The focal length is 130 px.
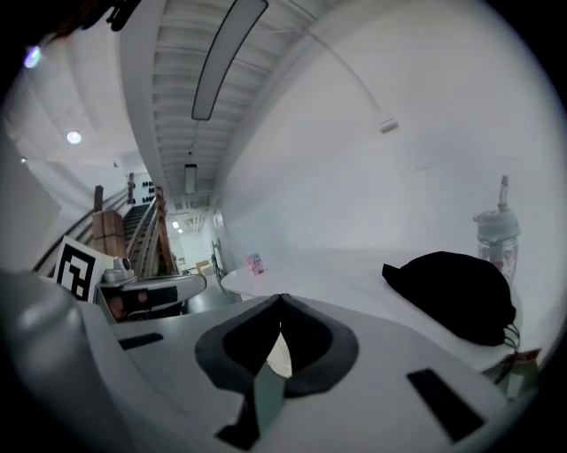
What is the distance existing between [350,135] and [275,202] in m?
0.811

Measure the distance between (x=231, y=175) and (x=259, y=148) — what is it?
2.852ft

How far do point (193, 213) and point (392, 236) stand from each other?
515.1 cm

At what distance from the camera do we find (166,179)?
2.191 m

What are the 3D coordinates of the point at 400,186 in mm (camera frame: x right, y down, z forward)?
(544, -189, 486)

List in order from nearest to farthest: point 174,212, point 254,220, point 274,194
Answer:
point 274,194, point 254,220, point 174,212

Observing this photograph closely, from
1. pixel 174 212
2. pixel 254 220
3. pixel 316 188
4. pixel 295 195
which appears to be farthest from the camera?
pixel 174 212

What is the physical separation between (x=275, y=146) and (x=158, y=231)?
8.503 ft

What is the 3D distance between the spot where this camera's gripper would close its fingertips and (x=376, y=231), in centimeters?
71.2

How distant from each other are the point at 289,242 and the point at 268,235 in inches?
12.26

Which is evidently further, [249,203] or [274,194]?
[249,203]

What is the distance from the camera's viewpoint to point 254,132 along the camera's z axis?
1285mm

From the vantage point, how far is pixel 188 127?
1.284 meters

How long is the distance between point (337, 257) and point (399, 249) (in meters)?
0.314

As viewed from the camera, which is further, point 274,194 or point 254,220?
point 254,220

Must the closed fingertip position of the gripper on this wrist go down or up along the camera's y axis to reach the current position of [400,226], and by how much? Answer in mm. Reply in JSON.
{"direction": "up", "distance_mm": 54}

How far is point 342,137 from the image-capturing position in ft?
2.106

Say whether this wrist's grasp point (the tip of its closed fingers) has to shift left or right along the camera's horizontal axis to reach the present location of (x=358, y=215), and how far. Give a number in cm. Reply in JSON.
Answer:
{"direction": "right", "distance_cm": 42.3}

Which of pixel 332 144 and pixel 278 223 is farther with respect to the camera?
pixel 278 223

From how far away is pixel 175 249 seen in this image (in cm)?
400.0

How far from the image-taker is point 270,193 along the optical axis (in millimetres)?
1264

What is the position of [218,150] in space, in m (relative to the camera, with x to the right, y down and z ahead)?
(-1.087, -1.289, 1.953)

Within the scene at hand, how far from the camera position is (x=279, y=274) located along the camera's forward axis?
634 mm

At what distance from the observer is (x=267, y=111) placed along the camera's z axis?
3.495 ft

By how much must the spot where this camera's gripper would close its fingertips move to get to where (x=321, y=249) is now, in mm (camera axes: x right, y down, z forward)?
(280, 110, 825)

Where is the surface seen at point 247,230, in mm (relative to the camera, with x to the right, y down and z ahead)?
(-484, 45, 1799)

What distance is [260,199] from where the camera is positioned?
142.9 cm
